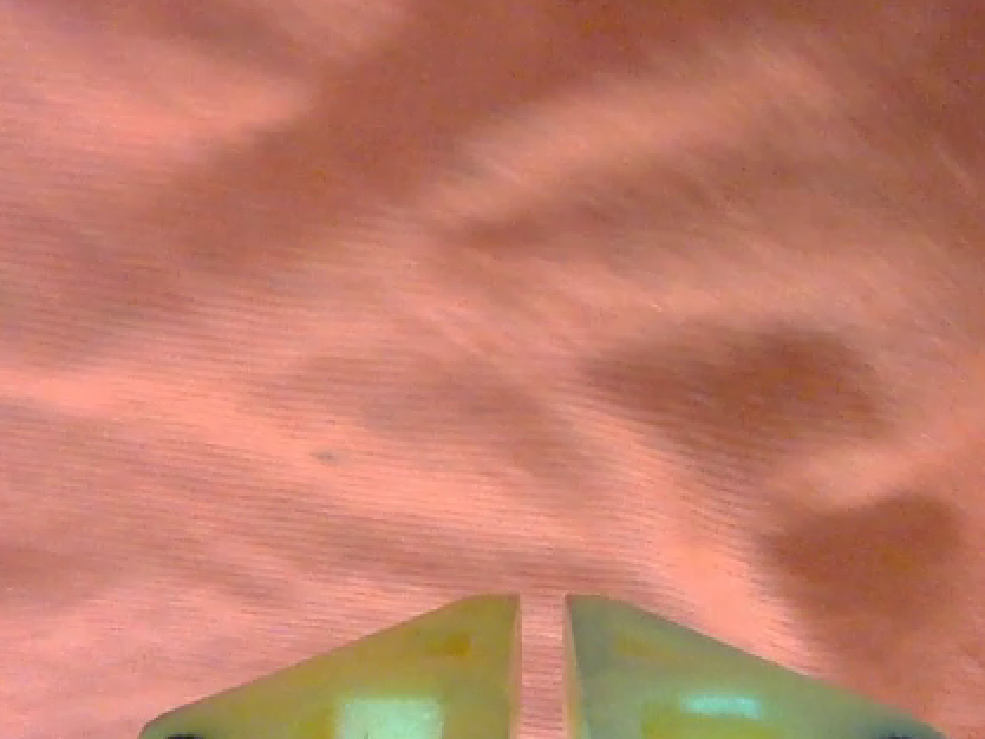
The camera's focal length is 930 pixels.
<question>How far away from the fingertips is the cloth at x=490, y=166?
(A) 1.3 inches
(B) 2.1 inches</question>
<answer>(B) 2.1 inches</answer>
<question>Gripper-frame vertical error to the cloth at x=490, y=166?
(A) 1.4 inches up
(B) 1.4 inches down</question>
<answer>(A) 1.4 inches up</answer>
